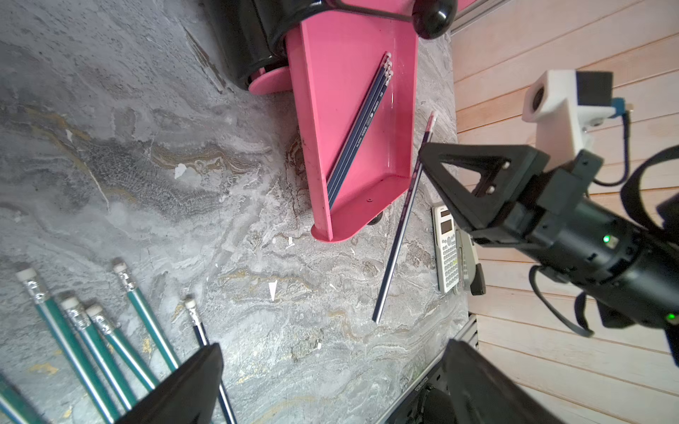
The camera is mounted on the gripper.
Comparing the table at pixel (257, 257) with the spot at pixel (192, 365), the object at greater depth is the table at pixel (257, 257).
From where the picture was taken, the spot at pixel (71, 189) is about 14.9 cm away.
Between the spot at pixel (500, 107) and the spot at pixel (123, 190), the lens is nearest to the spot at pixel (123, 190).
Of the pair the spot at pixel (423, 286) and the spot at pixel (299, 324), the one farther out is the spot at pixel (423, 286).
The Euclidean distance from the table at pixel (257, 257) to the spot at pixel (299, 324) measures 8.6 cm.
